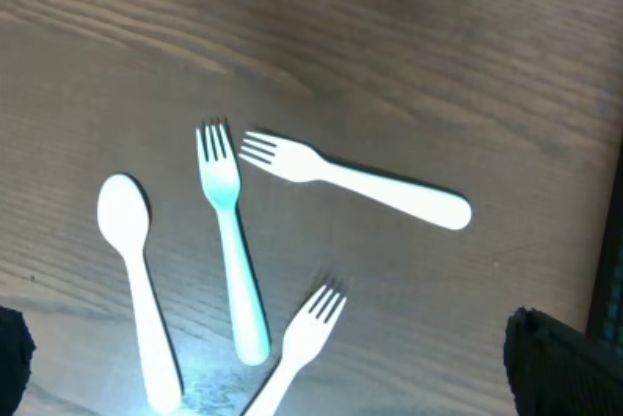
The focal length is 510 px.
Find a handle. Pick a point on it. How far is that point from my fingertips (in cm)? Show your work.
Where the fingertips would meet: pixel (256, 338), depth ≈ 9.5 cm
Handle: pixel (251, 338), depth ≈ 33.6 cm
Forward = object depth − fingertip depth = 33.6 − 9.5 = 24.1 cm
Right of the fingertips ≈ -0.6 cm
Down from the fingertips ≈ 8.6 cm
Distance = √(forward² + right² + down²) = √(24.1² + (-0.6)² + 8.6²) = 25.6 cm
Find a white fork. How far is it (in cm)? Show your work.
Pixel: (291, 159)
Edges: (242, 144), (470, 219)
Size in pixels = √((470 − 242)² + (219 − 144)²) = 240 px
Real size ≈ 16.3 cm
Distance = focal length × real size ÷ size in pixels = 510 × 16.3 ÷ 240 = 34.6 cm
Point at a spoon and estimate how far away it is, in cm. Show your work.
Pixel: (123, 212)
Edges: (113, 175), (172, 411)
Size in pixels = √((172 − 113)² + (411 − 175)²) = 243 px
Real size ≈ 16.2 cm
Distance = focal length × real size ÷ size in pixels = 510 × 16.2 ÷ 243 = 34.0 cm
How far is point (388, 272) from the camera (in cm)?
34.3
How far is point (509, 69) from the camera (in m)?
0.357
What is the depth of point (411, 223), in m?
0.347
